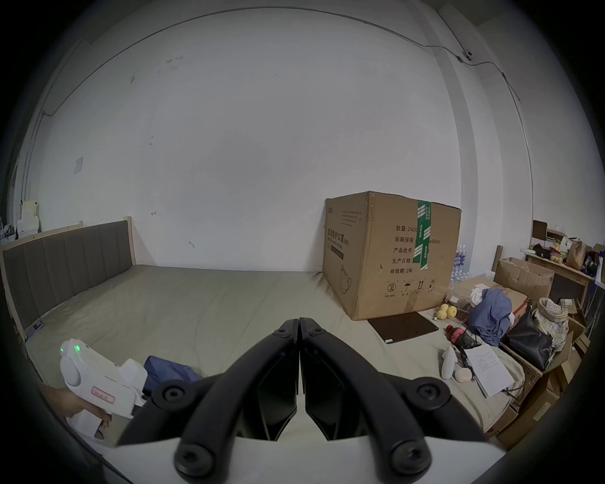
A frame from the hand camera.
The point at (x=166, y=332) appears at a camera distance of 448 mm.
Checking the point at (x=232, y=361) against the point at (x=167, y=263), the one with less depth is the point at (x=232, y=361).
The point at (x=178, y=179) is at a depth of 999 mm.
The distance from the camera to the point at (x=330, y=107) is 1035 mm.
The estimated depth of the point at (x=369, y=286) from the camera is 632 mm.
The distance from the point at (x=369, y=286) to the point at (x=178, y=179) is 1313 mm.
From the lens, the point at (x=429, y=114) is about 1105 mm away.
